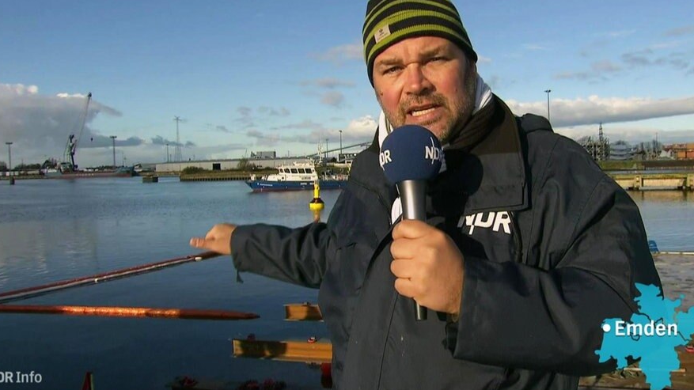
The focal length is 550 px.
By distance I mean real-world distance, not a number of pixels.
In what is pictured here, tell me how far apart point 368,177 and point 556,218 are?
705mm

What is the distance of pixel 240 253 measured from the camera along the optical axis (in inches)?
92.1

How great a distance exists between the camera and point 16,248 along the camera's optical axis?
2672 centimetres

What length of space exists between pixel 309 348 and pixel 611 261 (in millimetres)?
8423

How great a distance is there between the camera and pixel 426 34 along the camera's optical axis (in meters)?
1.77

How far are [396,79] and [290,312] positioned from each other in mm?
10753

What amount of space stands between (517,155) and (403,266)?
548 millimetres

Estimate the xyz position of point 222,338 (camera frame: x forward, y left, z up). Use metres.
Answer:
(11.67, 2.62, -3.02)

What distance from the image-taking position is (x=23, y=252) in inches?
987

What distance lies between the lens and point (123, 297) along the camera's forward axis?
49.1 feet

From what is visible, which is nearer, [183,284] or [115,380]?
[115,380]

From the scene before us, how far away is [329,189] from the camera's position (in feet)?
250

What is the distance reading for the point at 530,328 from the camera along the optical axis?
1305 mm

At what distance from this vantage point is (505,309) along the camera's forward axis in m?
1.29

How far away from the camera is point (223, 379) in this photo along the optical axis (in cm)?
946

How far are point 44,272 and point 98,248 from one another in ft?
22.7

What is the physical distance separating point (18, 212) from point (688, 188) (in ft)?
201

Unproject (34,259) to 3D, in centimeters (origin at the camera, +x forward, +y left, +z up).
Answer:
(2307, 1295, -268)

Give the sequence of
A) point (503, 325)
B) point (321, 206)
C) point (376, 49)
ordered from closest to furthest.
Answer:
point (503, 325)
point (376, 49)
point (321, 206)

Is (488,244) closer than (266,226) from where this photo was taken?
Yes

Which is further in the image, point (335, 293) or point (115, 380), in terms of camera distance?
point (115, 380)

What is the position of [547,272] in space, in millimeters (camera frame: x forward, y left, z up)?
(1364, -505, -195)

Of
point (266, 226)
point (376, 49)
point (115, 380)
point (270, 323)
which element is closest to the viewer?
point (376, 49)
